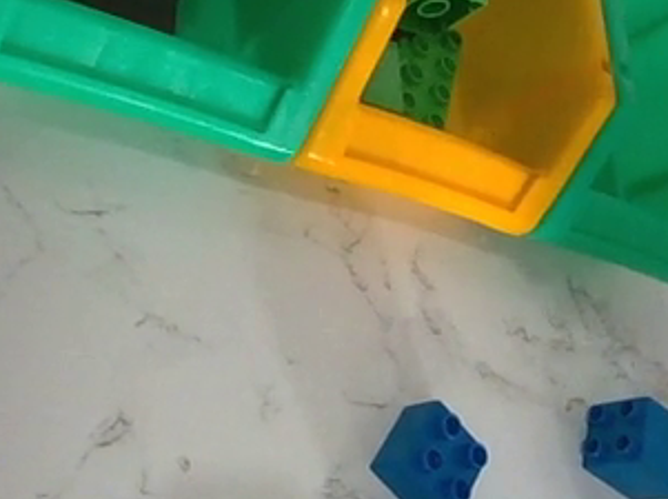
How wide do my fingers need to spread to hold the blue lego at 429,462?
36mm.
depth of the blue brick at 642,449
367mm.
